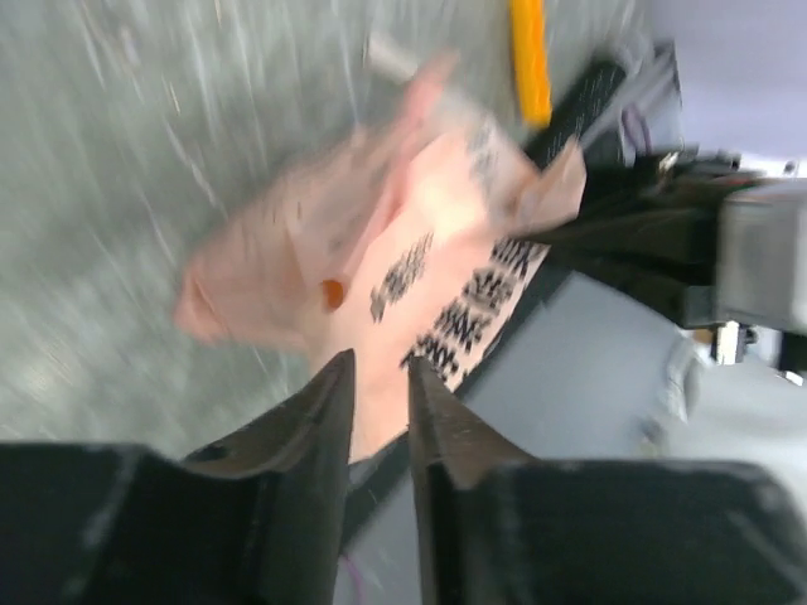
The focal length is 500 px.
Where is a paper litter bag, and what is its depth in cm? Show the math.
Location: (430, 276)
Edges: (295, 171), (498, 329)
Size in pixels = sqrt((498 - 295)^2 + (329 - 171)^2) = 257 px
Real size: about 13.4 cm
Distance from the camera = focal length * real size / size in pixels = 500 * 13.4 / 257 = 26.1 cm
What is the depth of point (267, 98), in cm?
31.4
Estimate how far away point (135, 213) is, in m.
0.274
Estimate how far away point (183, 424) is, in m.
0.308
